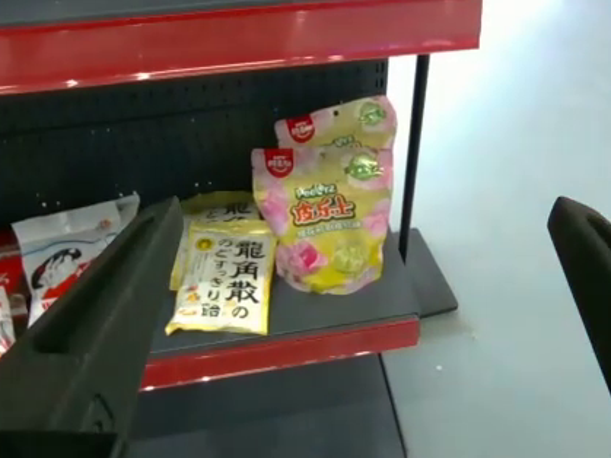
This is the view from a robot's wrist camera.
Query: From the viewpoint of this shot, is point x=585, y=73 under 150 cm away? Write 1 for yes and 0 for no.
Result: 0
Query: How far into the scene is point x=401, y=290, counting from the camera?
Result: 66.6 cm
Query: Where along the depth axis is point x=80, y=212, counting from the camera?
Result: 72.2 cm
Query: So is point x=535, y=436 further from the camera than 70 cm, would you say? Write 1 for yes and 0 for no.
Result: 1
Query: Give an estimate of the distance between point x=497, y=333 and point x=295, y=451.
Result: 55.8 cm
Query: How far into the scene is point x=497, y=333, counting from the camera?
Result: 113.6 cm
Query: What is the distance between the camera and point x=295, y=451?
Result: 92.0 cm
